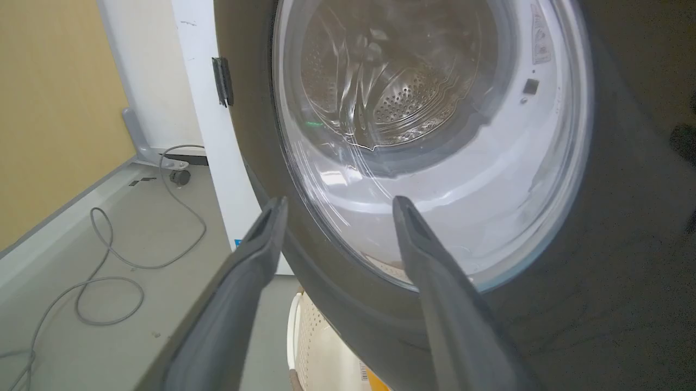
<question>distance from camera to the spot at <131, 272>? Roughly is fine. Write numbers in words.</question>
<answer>sixty-five centimetres</answer>
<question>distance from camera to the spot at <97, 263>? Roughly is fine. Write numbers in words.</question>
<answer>sixty-seven centimetres</answer>
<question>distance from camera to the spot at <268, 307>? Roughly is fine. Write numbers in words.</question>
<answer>fifty-nine centimetres</answer>
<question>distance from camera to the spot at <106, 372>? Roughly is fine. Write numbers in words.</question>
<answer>forty-six centimetres</answer>
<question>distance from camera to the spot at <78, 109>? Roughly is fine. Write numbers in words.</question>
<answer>seventy-four centimetres</answer>
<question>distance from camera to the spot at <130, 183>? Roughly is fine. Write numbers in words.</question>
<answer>ninety-seven centimetres</answer>
